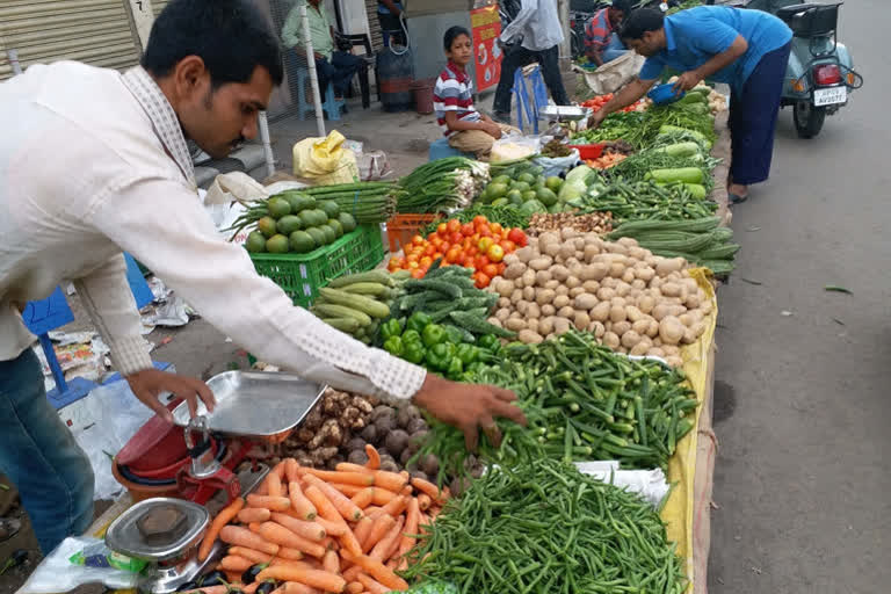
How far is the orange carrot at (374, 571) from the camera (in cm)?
229.7
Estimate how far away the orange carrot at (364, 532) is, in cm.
242.8
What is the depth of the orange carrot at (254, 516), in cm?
233.6
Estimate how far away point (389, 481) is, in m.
2.641
